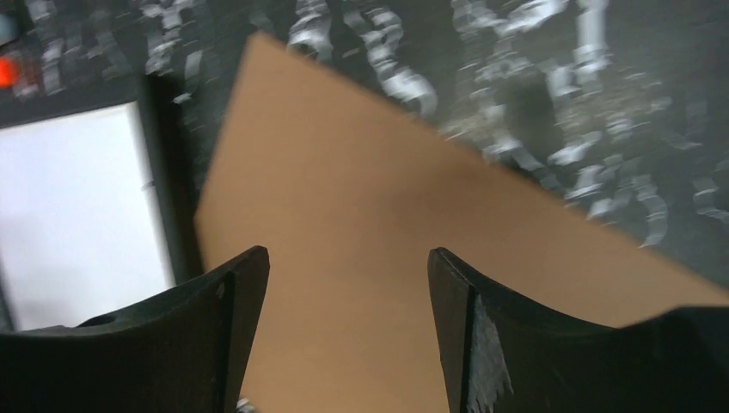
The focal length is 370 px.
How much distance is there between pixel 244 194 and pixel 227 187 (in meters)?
0.018

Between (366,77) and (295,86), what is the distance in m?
0.054

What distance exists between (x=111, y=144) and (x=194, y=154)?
78 mm

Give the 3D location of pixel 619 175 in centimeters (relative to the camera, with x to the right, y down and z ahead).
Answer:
(13.6, -1.8, 19.7)

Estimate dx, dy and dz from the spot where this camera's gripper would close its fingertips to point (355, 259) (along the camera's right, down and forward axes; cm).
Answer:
(0.1, 1.8, 12.2)

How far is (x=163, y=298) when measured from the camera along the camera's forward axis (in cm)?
9.0

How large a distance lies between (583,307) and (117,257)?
0.392 meters

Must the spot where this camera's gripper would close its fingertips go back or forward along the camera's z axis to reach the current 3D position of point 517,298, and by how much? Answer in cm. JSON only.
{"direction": "back", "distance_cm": 5.9}

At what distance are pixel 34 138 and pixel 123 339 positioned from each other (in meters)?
0.435

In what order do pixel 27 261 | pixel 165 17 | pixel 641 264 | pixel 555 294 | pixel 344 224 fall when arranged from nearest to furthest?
pixel 641 264 → pixel 555 294 → pixel 344 224 → pixel 165 17 → pixel 27 261

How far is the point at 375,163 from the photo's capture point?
249mm

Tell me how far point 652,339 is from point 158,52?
0.360m

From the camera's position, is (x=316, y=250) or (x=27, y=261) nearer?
(x=316, y=250)

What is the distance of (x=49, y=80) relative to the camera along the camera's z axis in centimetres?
36.4

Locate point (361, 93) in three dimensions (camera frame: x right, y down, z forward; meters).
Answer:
(-0.002, -0.076, 0.242)

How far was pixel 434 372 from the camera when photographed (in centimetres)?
26.7

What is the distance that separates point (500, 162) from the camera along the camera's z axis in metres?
0.219

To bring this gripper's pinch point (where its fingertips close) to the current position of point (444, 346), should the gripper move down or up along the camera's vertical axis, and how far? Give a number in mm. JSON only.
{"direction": "down", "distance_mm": 27}

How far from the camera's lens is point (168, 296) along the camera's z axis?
3.62 inches

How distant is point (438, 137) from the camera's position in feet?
0.753

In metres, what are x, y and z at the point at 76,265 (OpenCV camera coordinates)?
(-0.304, 0.058, 0.388)

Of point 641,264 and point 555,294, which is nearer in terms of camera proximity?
point 641,264

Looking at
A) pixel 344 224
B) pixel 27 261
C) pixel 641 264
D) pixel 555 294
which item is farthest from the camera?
pixel 27 261

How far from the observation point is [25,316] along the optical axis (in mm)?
453

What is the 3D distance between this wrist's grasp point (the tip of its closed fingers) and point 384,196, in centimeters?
10.8

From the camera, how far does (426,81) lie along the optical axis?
22.6cm
